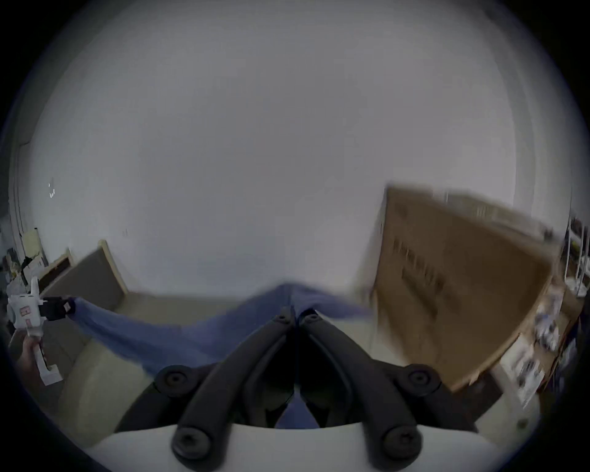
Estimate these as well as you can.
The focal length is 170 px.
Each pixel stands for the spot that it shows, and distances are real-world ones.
The estimated distance from the spot at pixel 362,329 to the spot at pixel 335,177 is 54.9 centimetres.
For the spot at pixel 296,258 versus the spot at pixel 362,329, the deeper object is the spot at pixel 296,258.
The spot at pixel 284,256 is at a depth of 69.1 centimetres.
The spot at pixel 335,177 has a depth from the camera of 57.1 centimetres.
